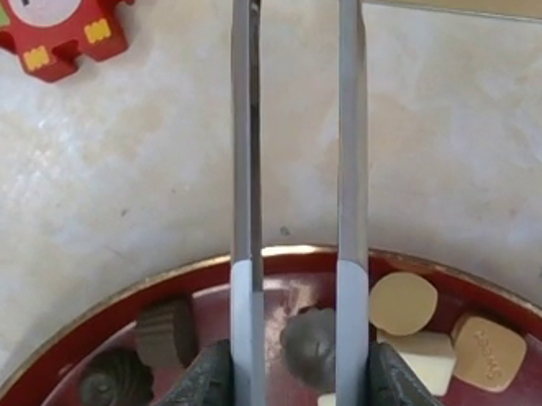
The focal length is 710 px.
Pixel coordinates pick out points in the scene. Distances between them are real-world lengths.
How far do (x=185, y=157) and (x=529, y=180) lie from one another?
0.13 m

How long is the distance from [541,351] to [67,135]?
0.20 m

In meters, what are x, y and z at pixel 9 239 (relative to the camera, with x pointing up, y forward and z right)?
(-0.015, 0.290, -0.104)

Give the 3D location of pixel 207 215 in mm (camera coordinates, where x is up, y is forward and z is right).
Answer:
(-5, 279, -24)

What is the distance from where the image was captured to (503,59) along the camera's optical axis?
264 mm

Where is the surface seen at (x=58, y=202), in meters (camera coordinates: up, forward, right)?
(0.000, 0.288, -0.084)

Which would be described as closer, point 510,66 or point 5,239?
point 510,66

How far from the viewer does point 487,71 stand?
0.27 m

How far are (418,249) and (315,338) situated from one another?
0.05 meters

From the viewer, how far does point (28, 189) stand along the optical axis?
0.951 ft

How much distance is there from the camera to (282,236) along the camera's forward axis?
274mm

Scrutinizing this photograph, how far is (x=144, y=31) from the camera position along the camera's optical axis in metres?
0.28

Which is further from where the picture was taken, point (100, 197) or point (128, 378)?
point (100, 197)

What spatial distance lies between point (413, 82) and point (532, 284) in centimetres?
8.9

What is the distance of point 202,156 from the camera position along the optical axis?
0.28m

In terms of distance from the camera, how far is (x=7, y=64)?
0.960 ft

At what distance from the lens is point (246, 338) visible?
12.6cm

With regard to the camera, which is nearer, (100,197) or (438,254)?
(438,254)

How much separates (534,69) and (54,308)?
208 millimetres

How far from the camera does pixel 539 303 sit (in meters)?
0.26
